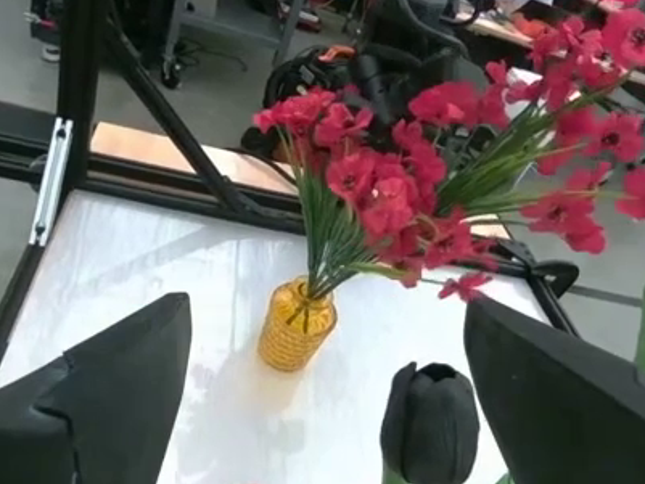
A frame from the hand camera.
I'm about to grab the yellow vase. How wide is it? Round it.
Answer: 0.07 metres
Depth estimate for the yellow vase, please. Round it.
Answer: 0.52 metres
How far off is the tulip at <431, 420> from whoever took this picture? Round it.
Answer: 0.17 metres
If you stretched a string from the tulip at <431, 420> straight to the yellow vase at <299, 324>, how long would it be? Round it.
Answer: 0.35 metres
